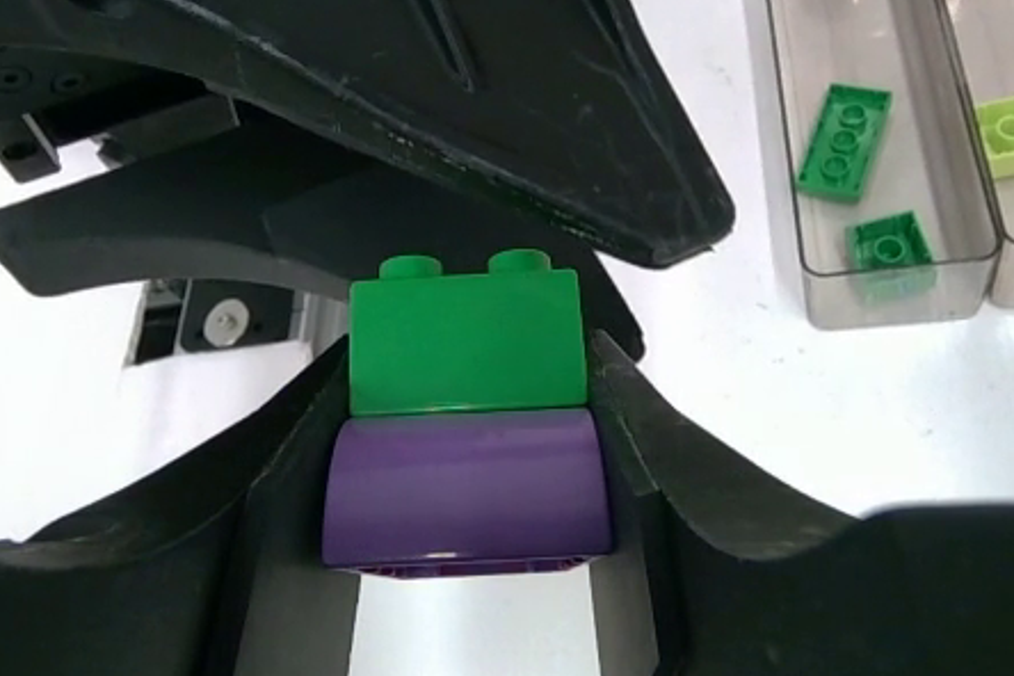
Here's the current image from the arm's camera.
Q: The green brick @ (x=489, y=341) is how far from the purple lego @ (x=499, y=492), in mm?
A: It comes to 23 millimeters.
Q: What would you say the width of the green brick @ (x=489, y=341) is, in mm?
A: Approximately 19 millimeters.
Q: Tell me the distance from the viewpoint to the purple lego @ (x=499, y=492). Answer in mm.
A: About 105 millimeters from the camera.
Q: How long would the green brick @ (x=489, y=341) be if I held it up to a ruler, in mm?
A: around 31 millimeters
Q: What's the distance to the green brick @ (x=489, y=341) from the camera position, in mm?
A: 122 millimeters or so.
